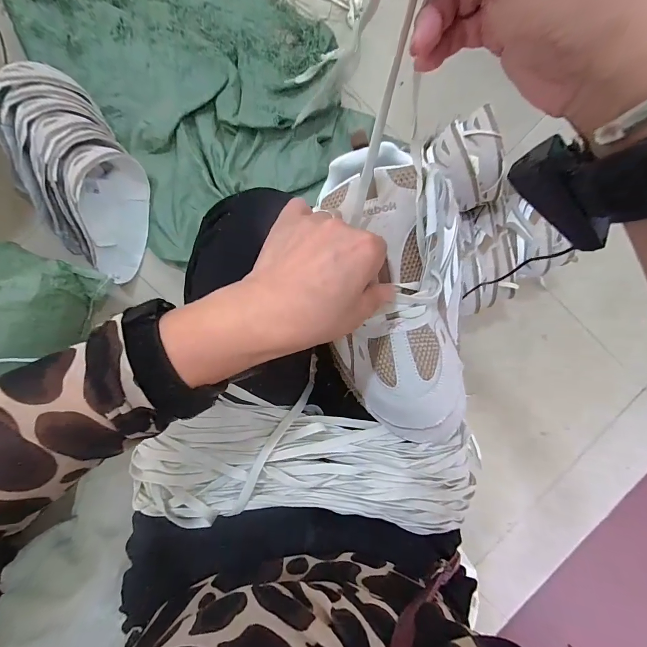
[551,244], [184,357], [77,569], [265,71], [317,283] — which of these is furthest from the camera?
[265,71]

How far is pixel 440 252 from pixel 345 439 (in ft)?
0.58

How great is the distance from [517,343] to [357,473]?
65.5 cm

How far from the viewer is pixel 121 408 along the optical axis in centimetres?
16.5

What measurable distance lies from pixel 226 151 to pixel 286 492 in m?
0.66

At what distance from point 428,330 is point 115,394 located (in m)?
0.23

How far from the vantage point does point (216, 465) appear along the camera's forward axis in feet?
0.93

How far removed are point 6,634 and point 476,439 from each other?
820 mm

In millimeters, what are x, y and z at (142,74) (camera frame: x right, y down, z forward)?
(-360, -496, 686)

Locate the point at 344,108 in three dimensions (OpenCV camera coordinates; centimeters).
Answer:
(4.3, -44.9, 72.3)

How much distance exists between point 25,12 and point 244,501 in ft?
3.10

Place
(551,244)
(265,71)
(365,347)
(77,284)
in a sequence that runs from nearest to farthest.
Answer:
1. (365,347)
2. (77,284)
3. (551,244)
4. (265,71)

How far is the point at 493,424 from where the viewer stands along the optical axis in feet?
2.58

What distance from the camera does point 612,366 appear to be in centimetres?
78.0

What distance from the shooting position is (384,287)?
264mm

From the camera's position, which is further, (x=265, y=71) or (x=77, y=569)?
(x=265, y=71)

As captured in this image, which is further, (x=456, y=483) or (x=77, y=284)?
(x=77, y=284)

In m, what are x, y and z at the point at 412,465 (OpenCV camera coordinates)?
(0.079, 0.125, 0.303)

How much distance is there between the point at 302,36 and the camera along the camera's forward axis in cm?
67.3

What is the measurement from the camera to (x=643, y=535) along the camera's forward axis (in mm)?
675

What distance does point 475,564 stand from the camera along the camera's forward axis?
0.75 m

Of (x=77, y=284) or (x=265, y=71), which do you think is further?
(x=265, y=71)

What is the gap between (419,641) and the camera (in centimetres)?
17.5
